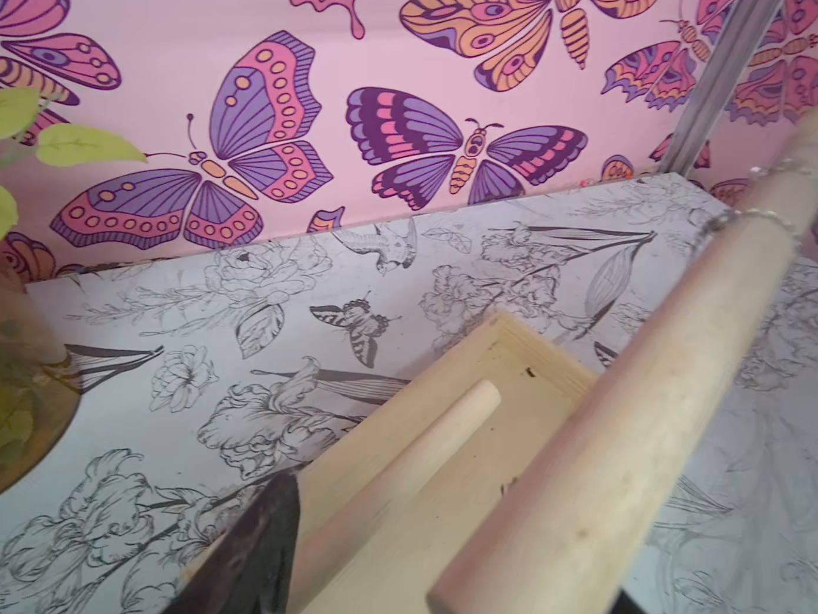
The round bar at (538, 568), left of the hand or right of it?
right

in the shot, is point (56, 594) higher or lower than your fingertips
lower

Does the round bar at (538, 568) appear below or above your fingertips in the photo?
below

